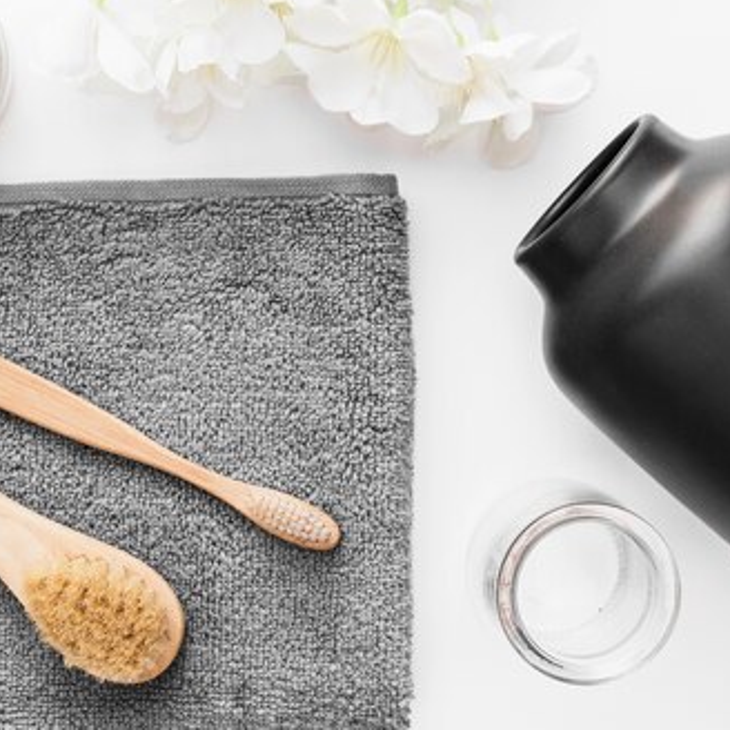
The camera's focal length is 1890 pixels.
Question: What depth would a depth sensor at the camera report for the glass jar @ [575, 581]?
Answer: 23.4 inches

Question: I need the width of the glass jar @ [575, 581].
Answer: 2.2 inches

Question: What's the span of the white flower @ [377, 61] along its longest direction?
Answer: 2.2 inches

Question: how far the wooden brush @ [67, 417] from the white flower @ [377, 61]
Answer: 5.9 inches

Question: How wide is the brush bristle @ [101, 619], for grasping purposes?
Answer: 1.8 inches

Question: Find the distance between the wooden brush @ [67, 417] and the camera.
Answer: 23.9 inches

